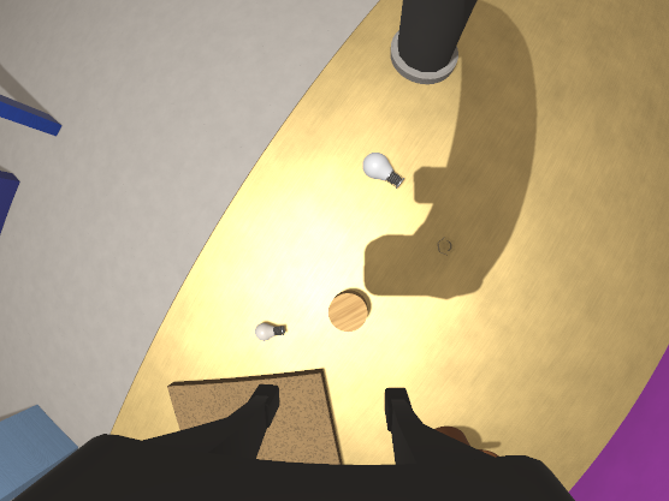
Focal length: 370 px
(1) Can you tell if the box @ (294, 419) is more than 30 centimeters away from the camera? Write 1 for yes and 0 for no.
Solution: 1
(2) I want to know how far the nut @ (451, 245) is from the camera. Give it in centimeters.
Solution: 43.8
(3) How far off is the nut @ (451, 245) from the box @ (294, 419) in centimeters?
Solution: 29.5
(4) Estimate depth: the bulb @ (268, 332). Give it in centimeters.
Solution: 44.7
